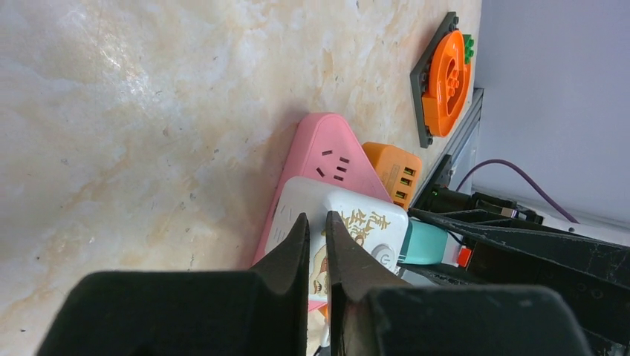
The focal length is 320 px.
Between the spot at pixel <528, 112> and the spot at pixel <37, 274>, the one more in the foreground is the spot at pixel <37, 274>.
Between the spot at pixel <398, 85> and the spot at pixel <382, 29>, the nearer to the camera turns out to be the spot at pixel <382, 29>.
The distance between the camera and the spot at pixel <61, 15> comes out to 0.11 metres.
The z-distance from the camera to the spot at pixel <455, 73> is 0.40 metres.
